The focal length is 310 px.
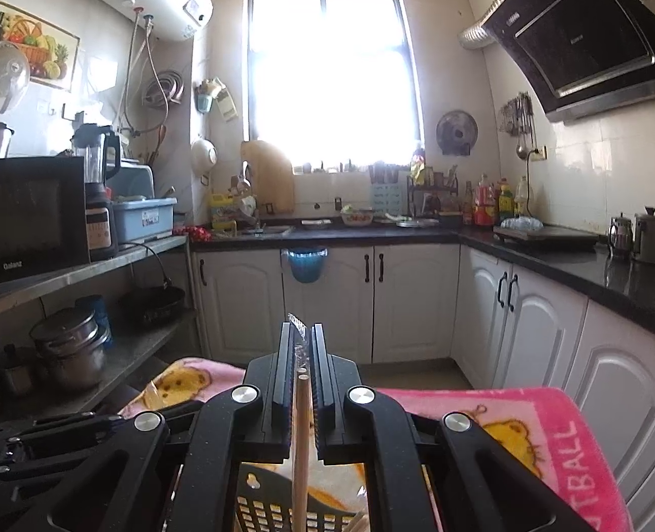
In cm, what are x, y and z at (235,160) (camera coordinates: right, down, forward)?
(-56.6, -65.6, 179.7)

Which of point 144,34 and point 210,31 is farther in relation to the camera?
point 210,31

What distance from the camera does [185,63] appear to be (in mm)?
1386

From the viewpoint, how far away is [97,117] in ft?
3.329

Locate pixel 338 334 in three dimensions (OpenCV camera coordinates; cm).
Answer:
(5.5, 32.3, 145.2)

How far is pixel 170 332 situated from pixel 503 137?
2.138m

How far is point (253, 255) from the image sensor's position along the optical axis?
1.363 m

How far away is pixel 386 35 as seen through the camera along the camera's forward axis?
68.34 inches

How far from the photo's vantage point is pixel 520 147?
1.485 m

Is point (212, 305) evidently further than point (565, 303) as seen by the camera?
Yes

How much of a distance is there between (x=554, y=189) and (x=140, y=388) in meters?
2.080

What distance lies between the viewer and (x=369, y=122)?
184.6 cm

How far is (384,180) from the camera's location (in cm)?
183.1

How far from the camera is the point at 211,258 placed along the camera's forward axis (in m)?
1.372

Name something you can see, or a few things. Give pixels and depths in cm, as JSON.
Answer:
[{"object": "dark slotted utensil basket", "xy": [273, 517], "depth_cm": 19.7}]

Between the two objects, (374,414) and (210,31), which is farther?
(210,31)

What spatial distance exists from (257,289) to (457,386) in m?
1.044

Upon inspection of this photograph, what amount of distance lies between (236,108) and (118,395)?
173.2cm
